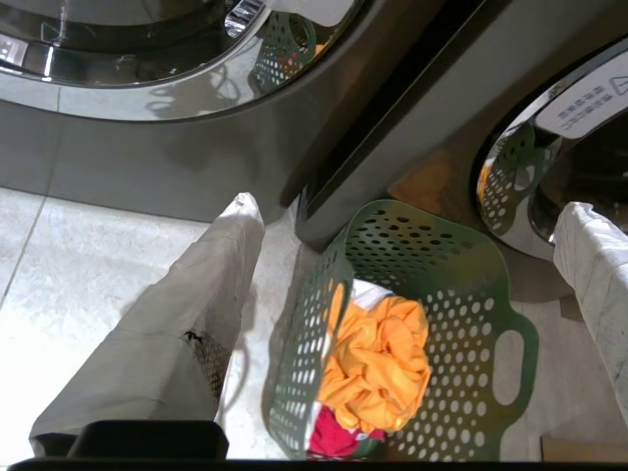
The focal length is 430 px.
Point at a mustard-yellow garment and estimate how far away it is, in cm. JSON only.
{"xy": [375, 378], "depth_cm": 63.5}
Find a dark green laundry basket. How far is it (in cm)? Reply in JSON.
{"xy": [401, 249], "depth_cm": 72.8}
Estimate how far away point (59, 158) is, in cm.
54.0
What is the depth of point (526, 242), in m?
0.677
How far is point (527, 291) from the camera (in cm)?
94.8
